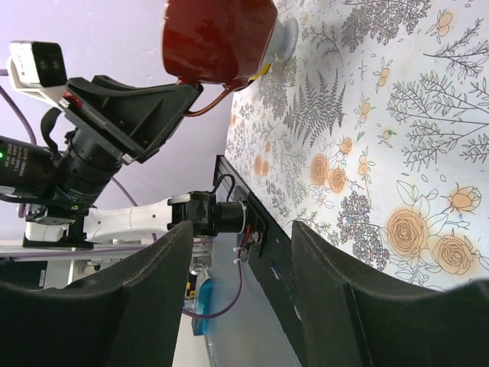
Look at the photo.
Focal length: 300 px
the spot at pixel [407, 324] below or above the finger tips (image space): below
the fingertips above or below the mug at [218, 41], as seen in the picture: below
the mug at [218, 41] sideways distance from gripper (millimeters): 21 left
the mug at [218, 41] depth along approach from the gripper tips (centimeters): 16.7
